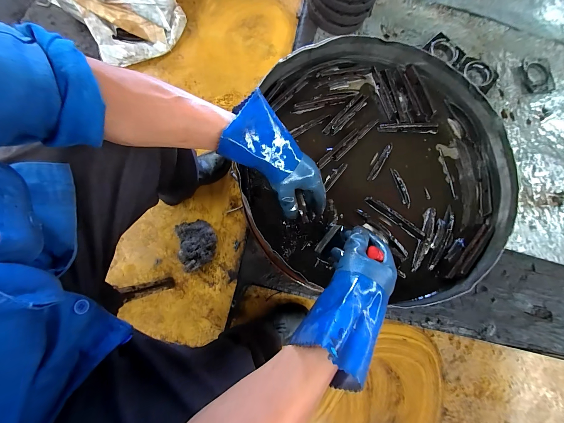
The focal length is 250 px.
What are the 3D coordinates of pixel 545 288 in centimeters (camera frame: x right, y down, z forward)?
(91.5, 26.6, 85.5)

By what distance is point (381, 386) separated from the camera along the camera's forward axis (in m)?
0.801

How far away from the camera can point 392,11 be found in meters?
1.074

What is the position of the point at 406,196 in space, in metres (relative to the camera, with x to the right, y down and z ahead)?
(0.272, -0.032, 0.536)

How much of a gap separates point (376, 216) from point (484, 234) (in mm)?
213

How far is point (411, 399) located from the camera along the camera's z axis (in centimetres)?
79.9

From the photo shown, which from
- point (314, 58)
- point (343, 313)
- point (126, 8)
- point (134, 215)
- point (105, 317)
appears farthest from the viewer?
point (126, 8)

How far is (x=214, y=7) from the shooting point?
107.7cm

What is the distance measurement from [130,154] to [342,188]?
0.405 m

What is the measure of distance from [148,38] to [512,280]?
1626 millimetres

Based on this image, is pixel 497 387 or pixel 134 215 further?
pixel 497 387

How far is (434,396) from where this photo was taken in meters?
0.802

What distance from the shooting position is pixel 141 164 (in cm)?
40.6

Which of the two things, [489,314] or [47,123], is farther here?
[489,314]

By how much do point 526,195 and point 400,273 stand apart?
0.850m

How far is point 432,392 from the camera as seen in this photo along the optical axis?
2.639ft

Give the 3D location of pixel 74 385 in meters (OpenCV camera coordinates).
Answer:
(-0.278, 0.233, 0.329)

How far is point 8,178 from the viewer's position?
24.3 centimetres

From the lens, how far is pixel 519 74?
105.5 cm

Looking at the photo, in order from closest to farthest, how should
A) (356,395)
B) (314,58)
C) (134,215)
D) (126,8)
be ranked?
(134,215) < (314,58) < (356,395) < (126,8)

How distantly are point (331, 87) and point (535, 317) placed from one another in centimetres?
102.1

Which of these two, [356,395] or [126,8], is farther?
[126,8]

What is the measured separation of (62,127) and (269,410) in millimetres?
378
